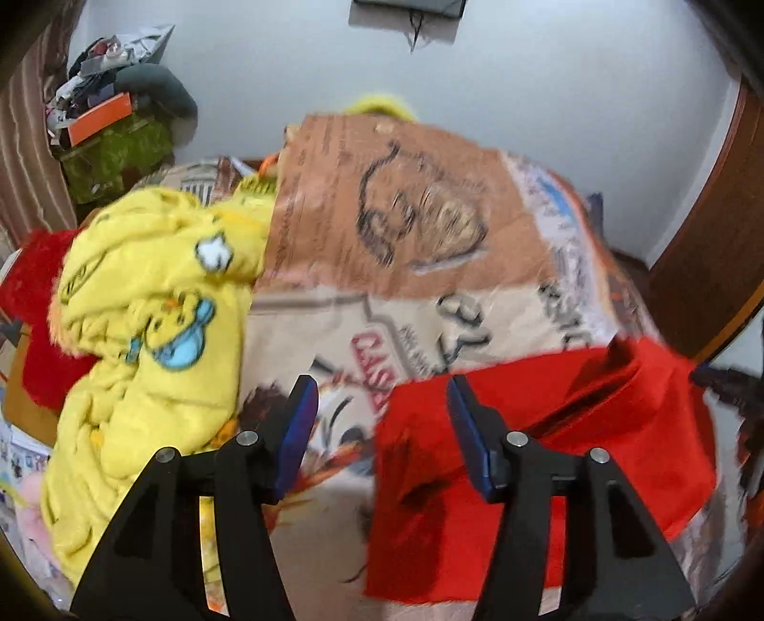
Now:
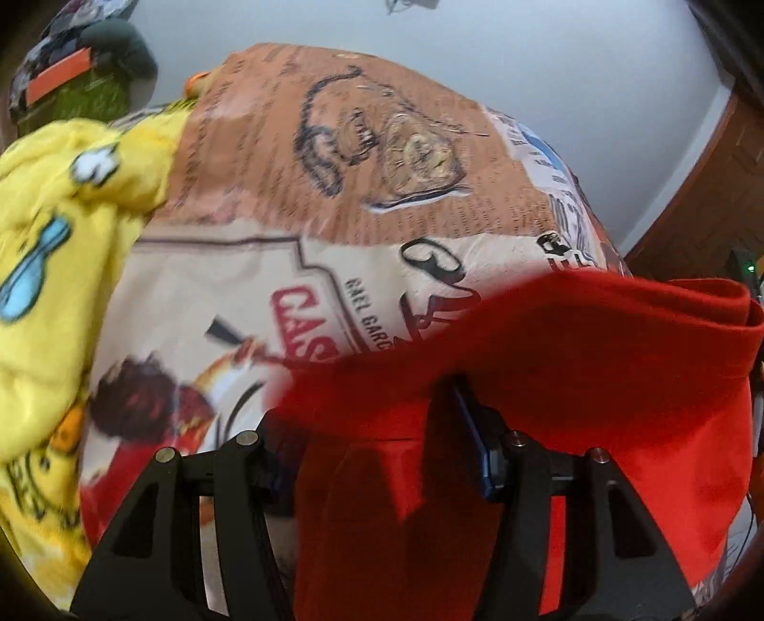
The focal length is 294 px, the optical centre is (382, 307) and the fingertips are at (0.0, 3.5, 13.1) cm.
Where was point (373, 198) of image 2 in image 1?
[416, 263]
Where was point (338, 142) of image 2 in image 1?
[388, 221]
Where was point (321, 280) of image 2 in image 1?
[383, 328]
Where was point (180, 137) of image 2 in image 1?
[269, 225]
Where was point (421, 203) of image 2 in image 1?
[451, 264]
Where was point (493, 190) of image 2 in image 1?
[507, 247]
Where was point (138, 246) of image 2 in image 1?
[254, 309]
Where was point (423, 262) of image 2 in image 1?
[453, 312]
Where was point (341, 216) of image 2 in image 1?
[394, 279]
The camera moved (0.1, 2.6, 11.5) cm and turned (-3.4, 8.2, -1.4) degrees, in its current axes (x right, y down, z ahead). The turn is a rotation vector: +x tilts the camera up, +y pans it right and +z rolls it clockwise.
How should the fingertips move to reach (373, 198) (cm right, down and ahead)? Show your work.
Same point in image 1: (416, 263)
Lens distortion: too large to triangulate
Depth by eye ≈ 28.7 cm
Right of the camera ≈ -1.0 cm
Down from the camera ≈ -11.2 cm
From the fingertips = (right, down, depth) - fingertips = (-1.0, -11.2, 28.7) - (0.0, 3.5, 13.1) = (-1.0, -14.7, 15.6) cm
Between the fingers? no
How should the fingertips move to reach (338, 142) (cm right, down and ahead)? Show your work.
Same point in image 1: (388, 221)
Lens distortion: too large to triangulate
Depth by eye ≈ 25.4 cm
Right of the camera ≈ -4.3 cm
Down from the camera ≈ -16.3 cm
From the fingertips = (right, down, depth) - fingertips = (-4.3, -16.3, 25.4) - (0.0, 3.5, 13.1) = (-4.3, -19.8, 12.3) cm
Between the fingers? no
